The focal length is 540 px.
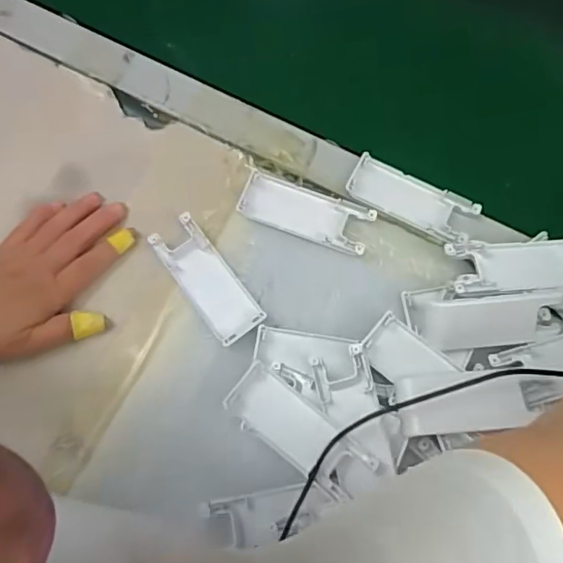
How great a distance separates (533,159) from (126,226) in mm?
828

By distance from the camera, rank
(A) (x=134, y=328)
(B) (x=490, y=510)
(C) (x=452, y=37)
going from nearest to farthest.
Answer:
(B) (x=490, y=510) < (A) (x=134, y=328) < (C) (x=452, y=37)

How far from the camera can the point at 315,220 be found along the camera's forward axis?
0.436 meters

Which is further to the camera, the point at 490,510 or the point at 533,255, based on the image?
the point at 533,255

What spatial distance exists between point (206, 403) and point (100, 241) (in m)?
0.151

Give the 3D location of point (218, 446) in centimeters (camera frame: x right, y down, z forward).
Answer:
(-4.3, 11.2, 37.6)

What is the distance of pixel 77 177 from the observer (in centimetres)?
44.8

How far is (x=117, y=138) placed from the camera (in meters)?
0.462

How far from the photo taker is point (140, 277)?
423 millimetres

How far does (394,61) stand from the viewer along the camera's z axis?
99.2 centimetres

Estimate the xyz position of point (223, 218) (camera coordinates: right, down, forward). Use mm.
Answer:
(-46, -51, 436)

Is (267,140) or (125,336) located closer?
(125,336)

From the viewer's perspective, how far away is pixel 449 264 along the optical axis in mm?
429

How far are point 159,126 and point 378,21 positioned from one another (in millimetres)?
644

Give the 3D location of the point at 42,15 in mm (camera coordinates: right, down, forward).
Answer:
(-219, -243, 487)

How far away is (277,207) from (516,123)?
2.372 ft

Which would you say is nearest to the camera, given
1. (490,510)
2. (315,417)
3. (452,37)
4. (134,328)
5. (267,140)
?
(490,510)

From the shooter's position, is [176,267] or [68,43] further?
[68,43]

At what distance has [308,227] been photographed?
0.435 m

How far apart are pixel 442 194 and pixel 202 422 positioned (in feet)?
0.865

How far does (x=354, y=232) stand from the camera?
17.32 inches

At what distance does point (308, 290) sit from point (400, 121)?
0.740 meters

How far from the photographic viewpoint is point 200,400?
0.392 m
